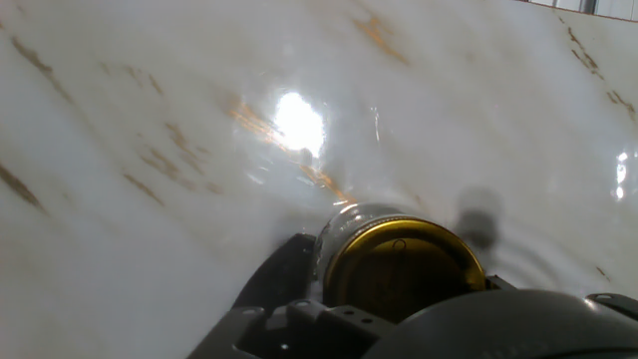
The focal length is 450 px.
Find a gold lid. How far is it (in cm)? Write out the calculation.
Location: (406, 265)
Endpoints: (324, 296), (463, 243)
Apparent size = √((463 - 324)² + (296 - 243)²) = 149 px
True size ≈ 6.8 cm
Distance from the camera = focal length × true size / apparent size = 450 × 6.8 / 149 = 20.5 cm
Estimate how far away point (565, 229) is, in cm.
29.1
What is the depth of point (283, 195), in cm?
28.2
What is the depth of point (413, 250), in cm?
20.7
